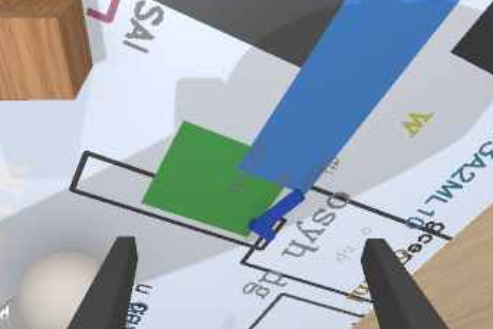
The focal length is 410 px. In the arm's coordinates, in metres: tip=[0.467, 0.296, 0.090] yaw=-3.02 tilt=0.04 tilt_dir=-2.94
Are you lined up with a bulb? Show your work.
Bulb: pixel (42, 302)
Where the gripper would land: (237, 134)
Gap right in the image ~ -0.095 m
Gap up in the image ~ -0.071 m
Image right, in the arm's axes = (cos(yaw), sin(yaw)) = (cos(-3.02), sin(-3.02)) = (-0.993, -0.121)
Image up, in the arm's axes = (-sin(yaw), cos(yaw)) = (0.121, -0.993)
Move = gap right * image right + gap up * image up = -0.095 * (-0.993, -0.121) + (-0.071) * (0.121, -0.993) = (0.086, 0.082) m
New position = tip + move = (0.467, 0.296) + (0.086, 0.082) = (0.553, 0.378) m
Length of the move = sqrt(0.086**2 + 0.082**2) = 0.119 m
Lined up (within 0.02 m)? 0.119 >= 0.02, so no
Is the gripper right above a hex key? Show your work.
Hex key: pixel (273, 214)
Where the gripper would land: (237, 134)
Gap right in the image ~ 0.021 m
Gap up in the image ~ -0.048 m
Image right, in the arm's axes = (cos(yaw), sin(yaw)) = (cos(-3.02), sin(-3.02)) = (-0.993, -0.121)
Image up, in the arm's axes = (-sin(yaw), cos(yaw)) = (0.121, -0.993)
Move = gap right * image right + gap up * image up = 0.021 * (-0.993, -0.121) + (-0.048) * (0.121, -0.993) = (-0.027, 0.045) m
New position = tip + move = (0.467, 0.296) + (-0.027, 0.045) = (0.440, 0.341) m
Length of the move = sqrt((-0.027)**2 + 0.045**2) = 0.052 m
Lined up (within 0.02 m)? 0.052 >= 0.02, so no
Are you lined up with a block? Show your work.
Block: pixel (30, 45)
Where the gripper would land: (237, 134)
Gap right in the image ~ -0.072 m
Gap up in the image ~ 0.058 m
Image right, in the arm's axes = (cos(yaw), sin(yaw)) = (cos(-3.02), sin(-3.02)) = (-0.993, -0.121)
Image up, in the arm's axes = (-sin(yaw), cos(yaw)) = (0.121, -0.993)
Move = gap right * image right + gap up * image up = -0.072 * (-0.993, -0.121) + 0.058 * (0.121, -0.993) = (0.079, -0.049) m
New position = tip + move = (0.467, 0.296) + (0.079, -0.049) = (0.546, 0.247) m
Length of the move = sqrt(0.079**2 + (-0.049)**2) = 0.093 m
Lined up (within 0.02 m)? 0.093 >= 0.02, so no
